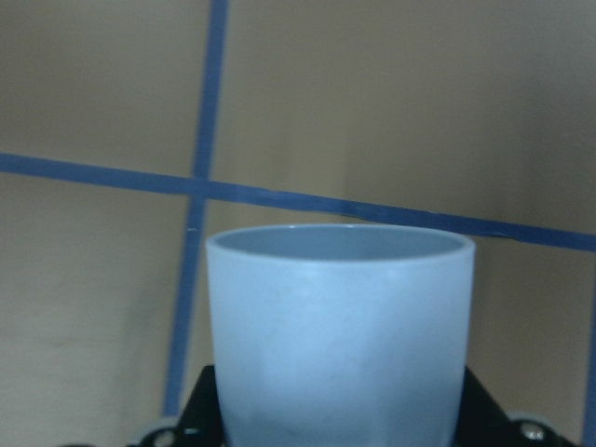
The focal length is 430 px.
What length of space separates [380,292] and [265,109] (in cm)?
14.8

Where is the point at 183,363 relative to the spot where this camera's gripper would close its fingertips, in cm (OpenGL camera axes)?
(-7.3, -1.6, -6.8)

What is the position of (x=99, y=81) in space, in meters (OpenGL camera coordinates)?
(-0.106, 0.076, -0.228)

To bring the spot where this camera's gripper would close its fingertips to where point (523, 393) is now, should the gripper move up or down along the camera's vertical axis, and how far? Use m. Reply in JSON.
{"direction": "down", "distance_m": 0.037}

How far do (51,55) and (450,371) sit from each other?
24.1 centimetres

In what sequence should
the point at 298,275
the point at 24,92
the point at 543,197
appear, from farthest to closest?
the point at 543,197
the point at 24,92
the point at 298,275

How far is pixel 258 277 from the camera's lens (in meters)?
0.122

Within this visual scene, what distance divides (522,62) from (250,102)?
15.7 cm

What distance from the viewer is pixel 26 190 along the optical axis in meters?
0.224

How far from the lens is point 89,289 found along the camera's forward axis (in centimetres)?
22.6

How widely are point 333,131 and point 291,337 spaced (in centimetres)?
14.7

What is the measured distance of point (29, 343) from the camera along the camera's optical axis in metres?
0.223

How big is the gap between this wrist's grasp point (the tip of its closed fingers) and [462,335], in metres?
0.088

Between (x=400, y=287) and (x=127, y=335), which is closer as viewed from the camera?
(x=400, y=287)

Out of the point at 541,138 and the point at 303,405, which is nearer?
the point at 303,405

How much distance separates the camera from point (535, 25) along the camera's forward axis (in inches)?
9.75

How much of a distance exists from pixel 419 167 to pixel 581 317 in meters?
0.127

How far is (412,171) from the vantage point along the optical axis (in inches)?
9.48

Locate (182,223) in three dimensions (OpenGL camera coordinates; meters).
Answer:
(-0.062, 0.001, -0.230)

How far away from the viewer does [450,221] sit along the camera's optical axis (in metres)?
0.242

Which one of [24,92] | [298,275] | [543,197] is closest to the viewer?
[298,275]

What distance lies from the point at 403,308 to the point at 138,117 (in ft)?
0.579

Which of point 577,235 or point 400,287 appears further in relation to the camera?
point 577,235

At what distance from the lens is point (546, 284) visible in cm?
24.5

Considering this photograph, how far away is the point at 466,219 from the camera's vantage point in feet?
0.795

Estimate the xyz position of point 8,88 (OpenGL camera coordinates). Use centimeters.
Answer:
(-15.2, 7.2, -22.5)

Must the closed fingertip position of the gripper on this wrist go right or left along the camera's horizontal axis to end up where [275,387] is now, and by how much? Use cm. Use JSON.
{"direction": "left", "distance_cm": 1.9}
